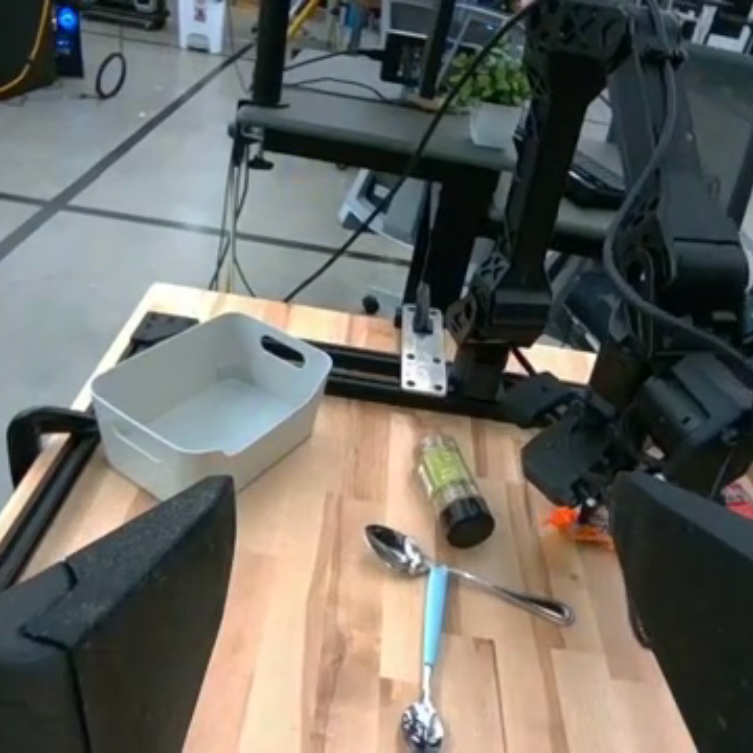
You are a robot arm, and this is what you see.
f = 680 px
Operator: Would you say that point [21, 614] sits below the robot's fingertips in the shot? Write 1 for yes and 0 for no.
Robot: 1
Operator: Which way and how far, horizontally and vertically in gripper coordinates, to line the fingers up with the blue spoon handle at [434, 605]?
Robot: right: 1.7 inches, down: 11.3 inches
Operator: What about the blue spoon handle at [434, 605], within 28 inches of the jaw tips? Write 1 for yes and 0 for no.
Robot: 1
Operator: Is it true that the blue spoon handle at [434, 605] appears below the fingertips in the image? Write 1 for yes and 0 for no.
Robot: 1
